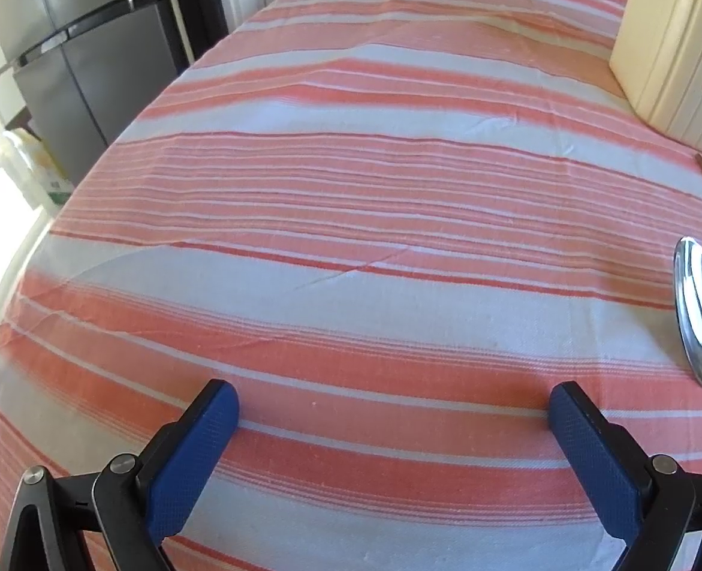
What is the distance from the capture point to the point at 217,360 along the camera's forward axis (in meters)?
0.121

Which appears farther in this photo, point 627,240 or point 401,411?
point 627,240

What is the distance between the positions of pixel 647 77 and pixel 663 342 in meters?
0.196

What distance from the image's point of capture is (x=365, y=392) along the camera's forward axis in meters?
0.111

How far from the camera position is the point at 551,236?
13.4cm

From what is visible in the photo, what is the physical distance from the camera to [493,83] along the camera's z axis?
19.8cm

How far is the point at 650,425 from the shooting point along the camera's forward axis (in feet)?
0.293

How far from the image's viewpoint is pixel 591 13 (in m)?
0.311

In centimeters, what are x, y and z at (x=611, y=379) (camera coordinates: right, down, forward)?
(8.8, 3.3, 10.1)

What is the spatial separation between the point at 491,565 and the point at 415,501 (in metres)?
0.031

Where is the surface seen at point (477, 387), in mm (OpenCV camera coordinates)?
(39, 32, 107)

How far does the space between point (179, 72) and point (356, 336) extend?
0.809m

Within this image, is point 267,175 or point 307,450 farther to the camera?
point 267,175

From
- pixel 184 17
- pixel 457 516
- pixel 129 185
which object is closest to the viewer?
pixel 457 516

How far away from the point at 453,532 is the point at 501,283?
86 mm

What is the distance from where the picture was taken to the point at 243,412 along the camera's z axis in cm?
11.1

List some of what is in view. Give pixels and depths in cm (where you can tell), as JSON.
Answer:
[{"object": "larger spoon", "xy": [701, 316], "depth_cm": 8.9}, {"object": "grey fridge", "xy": [76, 4]}]

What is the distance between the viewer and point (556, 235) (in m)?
0.135
